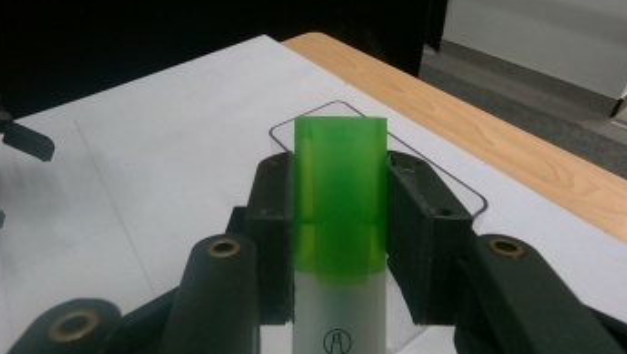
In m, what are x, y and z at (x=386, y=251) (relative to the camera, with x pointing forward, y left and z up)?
(0.096, -0.017, -0.018)

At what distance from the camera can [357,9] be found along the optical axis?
1.43 metres

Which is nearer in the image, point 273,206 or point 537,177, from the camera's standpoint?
point 273,206

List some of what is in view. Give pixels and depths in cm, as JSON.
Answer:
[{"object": "marker", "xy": [338, 245], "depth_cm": 9.4}]

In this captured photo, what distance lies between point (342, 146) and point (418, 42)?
5.143 ft

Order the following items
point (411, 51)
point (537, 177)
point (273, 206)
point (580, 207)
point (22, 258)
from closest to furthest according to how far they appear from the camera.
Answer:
point (273, 206) < point (22, 258) < point (580, 207) < point (537, 177) < point (411, 51)

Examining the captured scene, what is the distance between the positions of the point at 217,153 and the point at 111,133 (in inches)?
5.25

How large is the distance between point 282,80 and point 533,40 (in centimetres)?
141.9

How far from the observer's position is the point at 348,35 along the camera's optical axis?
1.45m

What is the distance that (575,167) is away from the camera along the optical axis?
382 mm

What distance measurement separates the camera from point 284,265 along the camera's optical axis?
76 mm

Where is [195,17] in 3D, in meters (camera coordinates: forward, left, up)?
(1.017, 0.311, 0.421)

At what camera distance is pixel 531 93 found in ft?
5.23

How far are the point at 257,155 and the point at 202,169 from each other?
55 mm

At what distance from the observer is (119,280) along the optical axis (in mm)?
299

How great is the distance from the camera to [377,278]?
0.313ft

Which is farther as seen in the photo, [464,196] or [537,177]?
[537,177]

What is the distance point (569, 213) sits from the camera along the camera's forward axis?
32.2 cm
